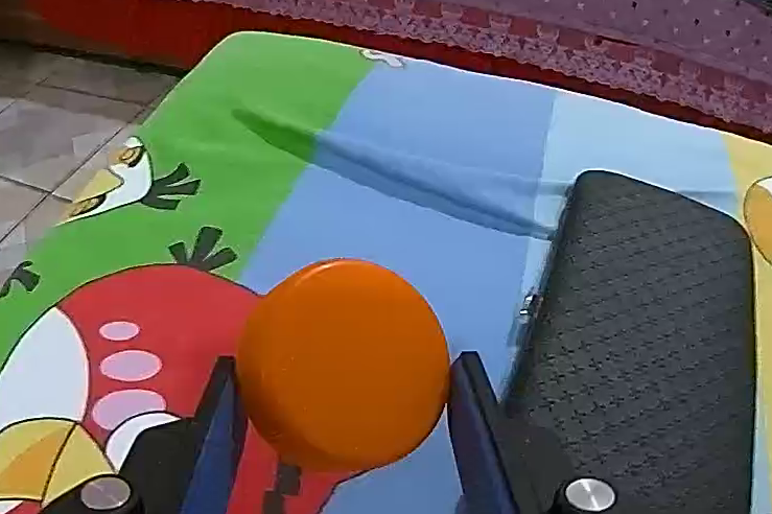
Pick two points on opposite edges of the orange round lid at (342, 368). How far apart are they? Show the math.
Physical size ~ 3.8 cm
Endpoints: (316, 264), (368, 470)
Apparent size = sqrt((368 - 316)**2 + (470 - 264)**2) = 212 px
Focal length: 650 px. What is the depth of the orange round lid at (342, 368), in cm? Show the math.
Depth = focal length * physical size / apparent size = 650 * 3.8 / 212 = 11.7 cm
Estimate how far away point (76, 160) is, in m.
1.09
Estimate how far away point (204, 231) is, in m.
0.24
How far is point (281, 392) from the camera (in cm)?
10.5
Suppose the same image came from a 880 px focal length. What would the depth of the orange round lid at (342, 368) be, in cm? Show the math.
Depth = focal length * physical size / apparent size = 880 * 3.8 / 212 = 15.8 cm
